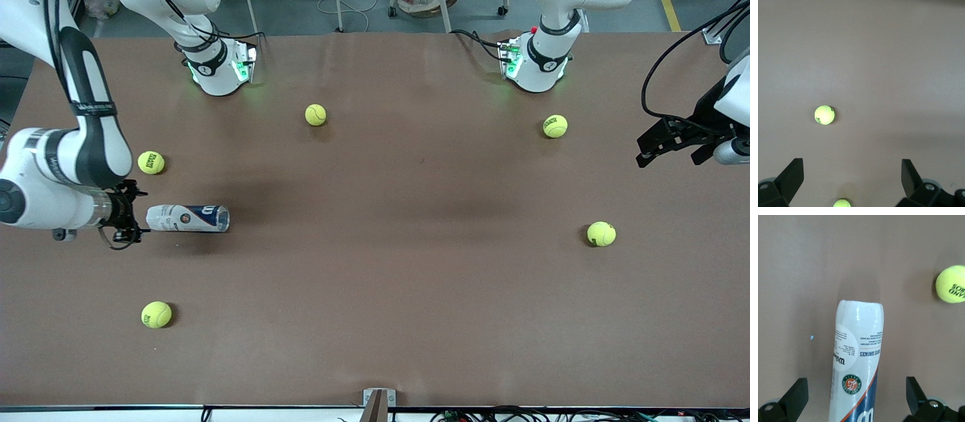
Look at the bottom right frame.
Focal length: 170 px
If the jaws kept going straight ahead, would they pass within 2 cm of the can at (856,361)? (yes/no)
yes
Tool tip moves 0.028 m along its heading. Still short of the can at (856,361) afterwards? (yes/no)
yes
